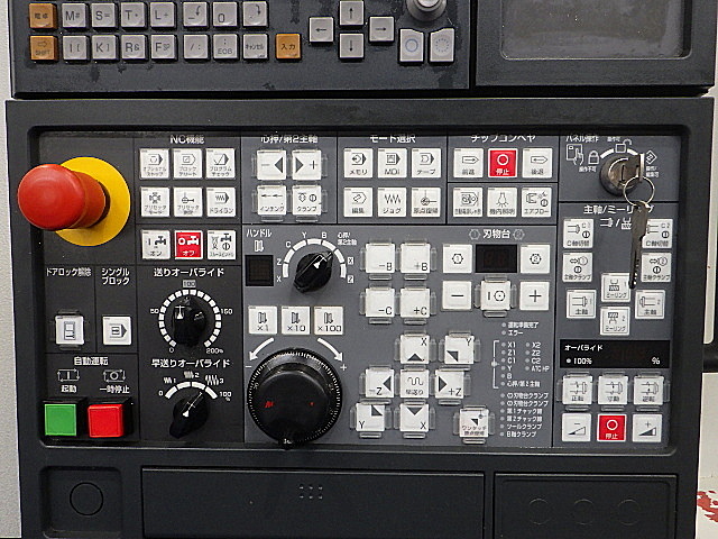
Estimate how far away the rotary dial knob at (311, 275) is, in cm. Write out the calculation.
Edge pixels: (313, 252), (313, 291)
Real span ≈ 2.5 cm
Span in the image = 291 - 252 = 39 px
Focal length ≈ 580 px
Distance = focal length · real span / span in the image = 580 · 2.5 / 39 = 37.2 cm
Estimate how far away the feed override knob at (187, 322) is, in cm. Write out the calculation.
Edge pixels: (188, 297), (188, 347)
Real span ≈ 3.3 cm
Span in the image = 347 - 297 = 50 px
Distance = focal length · real span / span in the image = 580 · 3.3 / 50 = 38.3 cm
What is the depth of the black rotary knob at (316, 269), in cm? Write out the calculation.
Edge pixels: (313, 252), (313, 291)
Real span ≈ 2.5 cm
Span in the image = 291 - 252 = 39 px
Distance = focal length · real span / span in the image = 580 · 2.5 / 39 = 37.2 cm
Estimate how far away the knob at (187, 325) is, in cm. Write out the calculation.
Edge pixels: (189, 297), (189, 347)
Real span ≈ 3.2 cm
Span in the image = 347 - 297 = 50 px
Distance = focal length · real span / span in the image = 580 · 3.2 / 50 = 37.1 cm
